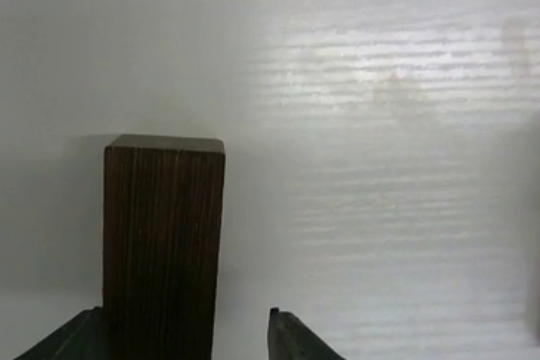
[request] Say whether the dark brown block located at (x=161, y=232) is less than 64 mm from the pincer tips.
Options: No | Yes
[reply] Yes
